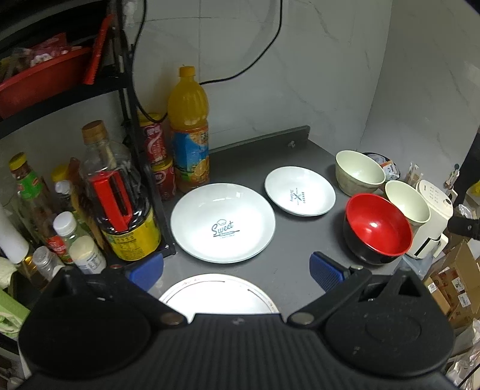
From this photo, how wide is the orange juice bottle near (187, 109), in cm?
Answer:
7.2 centimetres.
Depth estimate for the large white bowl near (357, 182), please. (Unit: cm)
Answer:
48.5 centimetres.
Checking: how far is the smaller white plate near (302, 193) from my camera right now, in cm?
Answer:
53.7 centimetres.
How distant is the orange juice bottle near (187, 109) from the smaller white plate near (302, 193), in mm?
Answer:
332 millimetres.
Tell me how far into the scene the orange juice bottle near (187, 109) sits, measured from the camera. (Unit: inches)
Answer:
14.9 inches.
